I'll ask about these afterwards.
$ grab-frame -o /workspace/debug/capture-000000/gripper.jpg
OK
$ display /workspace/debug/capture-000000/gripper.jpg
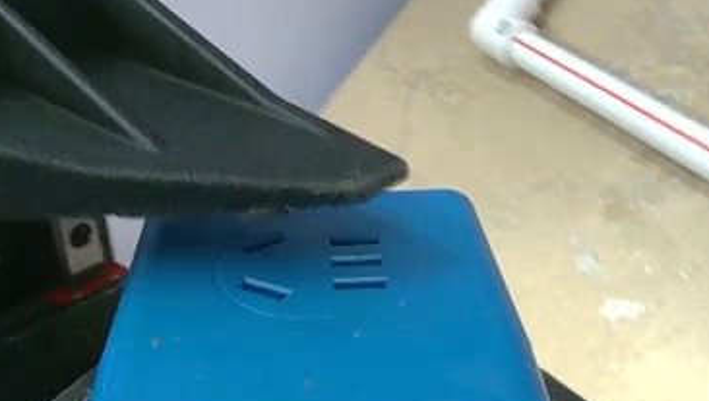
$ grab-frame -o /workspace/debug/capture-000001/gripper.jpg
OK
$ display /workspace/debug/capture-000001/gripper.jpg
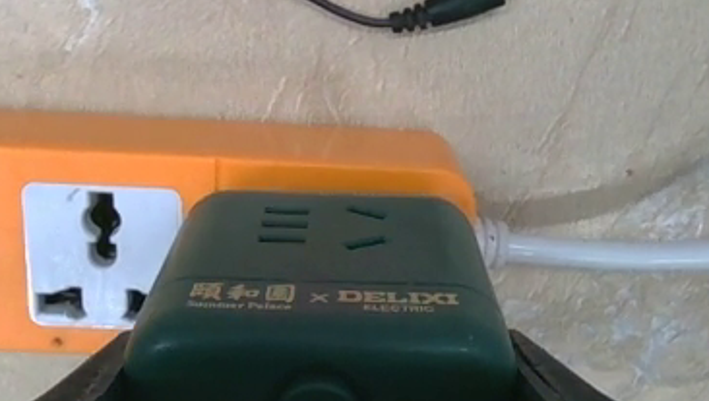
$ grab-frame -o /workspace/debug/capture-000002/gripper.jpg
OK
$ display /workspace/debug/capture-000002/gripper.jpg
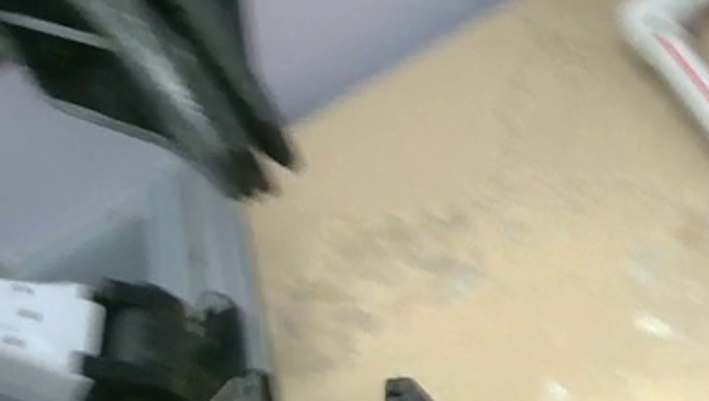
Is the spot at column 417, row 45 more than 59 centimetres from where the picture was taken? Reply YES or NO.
YES
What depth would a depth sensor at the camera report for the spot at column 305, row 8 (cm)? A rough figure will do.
Maybe 71 centimetres.
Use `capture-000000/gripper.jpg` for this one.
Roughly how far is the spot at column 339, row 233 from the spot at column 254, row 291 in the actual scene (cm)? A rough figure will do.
About 2 centimetres, straight-line.
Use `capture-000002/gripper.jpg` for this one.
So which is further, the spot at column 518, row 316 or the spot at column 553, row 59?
The spot at column 553, row 59 lies farther out.
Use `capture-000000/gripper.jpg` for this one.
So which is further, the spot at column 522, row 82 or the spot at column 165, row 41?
I'd go with the spot at column 522, row 82.
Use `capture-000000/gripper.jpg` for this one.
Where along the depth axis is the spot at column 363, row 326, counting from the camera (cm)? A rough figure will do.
It's roughly 11 centimetres from the lens.
